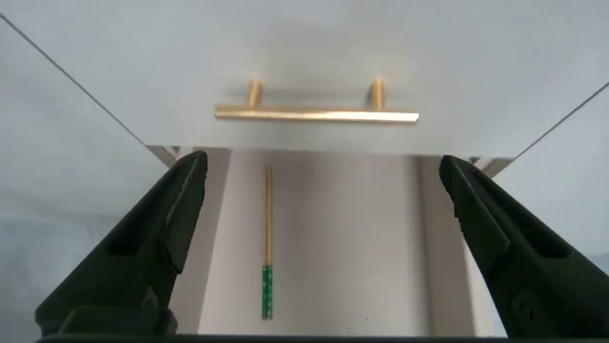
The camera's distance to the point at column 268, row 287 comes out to 48.8 centimeters.
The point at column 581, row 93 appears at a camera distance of 20.6 centimeters.
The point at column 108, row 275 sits 7.3 centimeters from the camera.
